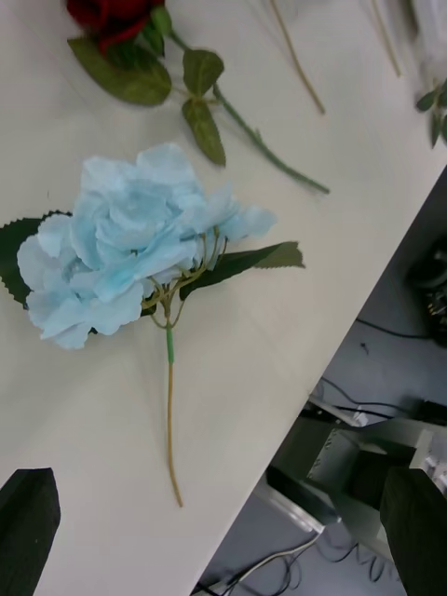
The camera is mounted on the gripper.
At what distance from the camera does the point at (347, 374) appear? -> 176.5 cm.
At what distance from the camera does the point at (355, 87) appear? -> 43.3 cm.
At what distance from the camera does the point at (142, 184) appear? -> 22.0 cm.
At what distance from the camera does the point at (423, 257) appear? -> 210.9 cm.
At what distance from the camera does the point at (210, 513) appear? -> 35.4 cm.
At what distance from the camera does the point at (407, 436) appear? -> 43.7 cm.
